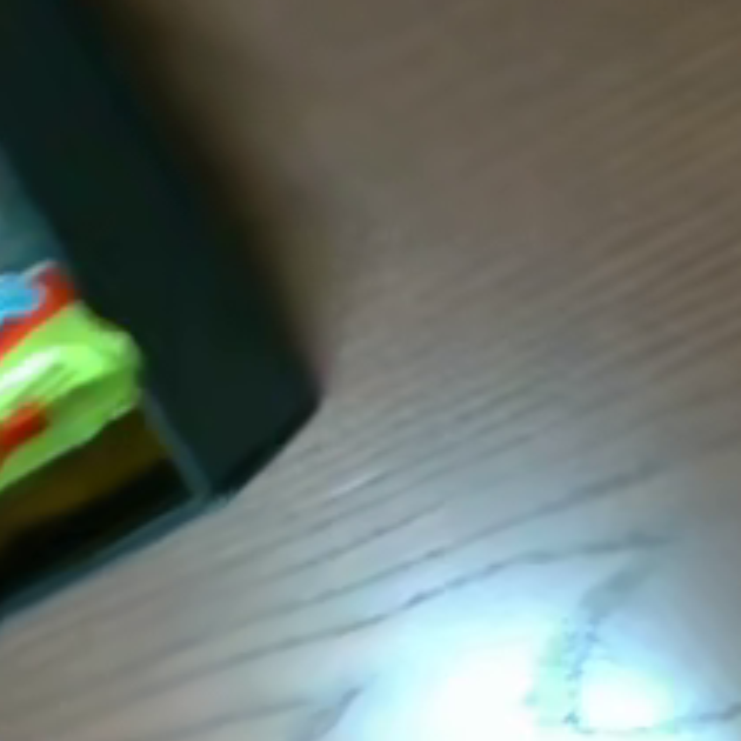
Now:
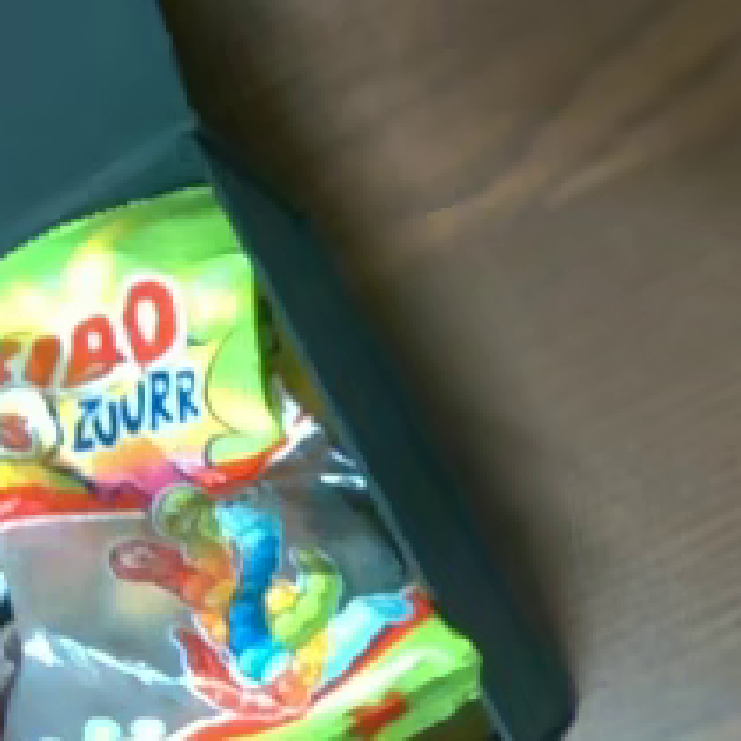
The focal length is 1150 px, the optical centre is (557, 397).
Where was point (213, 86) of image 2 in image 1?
out of view
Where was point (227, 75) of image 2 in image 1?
out of view
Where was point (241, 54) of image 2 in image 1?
out of view
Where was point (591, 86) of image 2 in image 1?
out of view
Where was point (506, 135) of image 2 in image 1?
out of view
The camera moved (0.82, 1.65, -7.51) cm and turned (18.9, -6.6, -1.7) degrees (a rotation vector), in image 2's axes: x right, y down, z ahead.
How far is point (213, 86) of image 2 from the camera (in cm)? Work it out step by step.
Match in image 1: out of view, so can't triangulate
Depth by eye ≈ 37.9 cm
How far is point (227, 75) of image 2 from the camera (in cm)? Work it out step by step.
Match in image 1: out of view, so can't triangulate
Depth by eye ≈ 37.9 cm
